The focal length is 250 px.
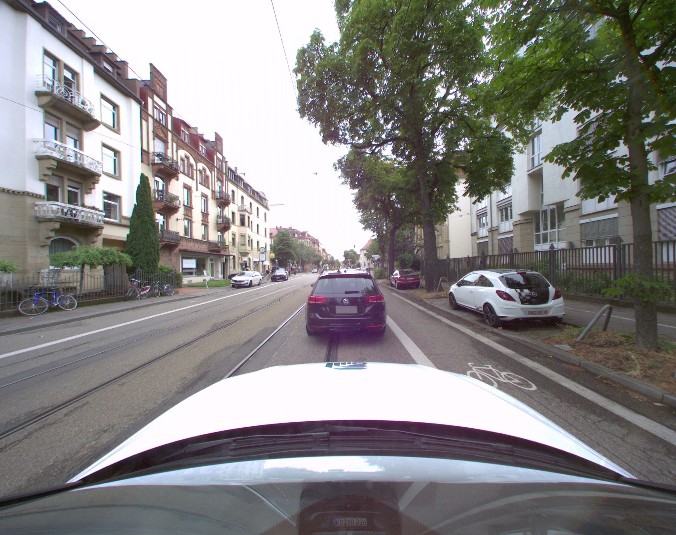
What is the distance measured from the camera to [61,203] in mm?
15490

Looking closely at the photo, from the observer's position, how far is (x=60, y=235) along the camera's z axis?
15.2 m

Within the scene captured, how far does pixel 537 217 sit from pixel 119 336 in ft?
85.9

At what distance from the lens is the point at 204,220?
31.6 metres

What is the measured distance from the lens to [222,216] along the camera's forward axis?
1436 inches

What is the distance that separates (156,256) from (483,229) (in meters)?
28.9

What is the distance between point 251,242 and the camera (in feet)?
145

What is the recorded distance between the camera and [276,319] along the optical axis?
24.7 ft

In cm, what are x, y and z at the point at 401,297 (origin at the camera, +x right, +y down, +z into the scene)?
(307, 163, 1318)

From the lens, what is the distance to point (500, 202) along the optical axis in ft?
76.7

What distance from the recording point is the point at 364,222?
32623 millimetres

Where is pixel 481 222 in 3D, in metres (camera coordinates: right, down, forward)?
(15.07, -4.65, 27.58)

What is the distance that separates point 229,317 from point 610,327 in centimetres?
977

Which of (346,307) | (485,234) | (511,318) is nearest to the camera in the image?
(346,307)

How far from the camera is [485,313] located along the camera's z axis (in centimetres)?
686

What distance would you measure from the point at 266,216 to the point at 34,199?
145ft

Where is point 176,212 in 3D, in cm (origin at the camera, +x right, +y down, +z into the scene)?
(-1657, -528, 2520)

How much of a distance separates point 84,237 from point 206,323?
53.6 feet

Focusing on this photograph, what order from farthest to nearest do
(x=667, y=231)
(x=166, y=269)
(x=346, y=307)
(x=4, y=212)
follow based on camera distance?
(x=166, y=269), (x=4, y=212), (x=667, y=231), (x=346, y=307)

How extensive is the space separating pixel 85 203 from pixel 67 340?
16.3 metres

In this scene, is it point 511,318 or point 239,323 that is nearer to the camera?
point 511,318

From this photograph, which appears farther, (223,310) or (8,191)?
(8,191)

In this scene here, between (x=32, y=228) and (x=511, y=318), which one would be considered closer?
(x=511, y=318)
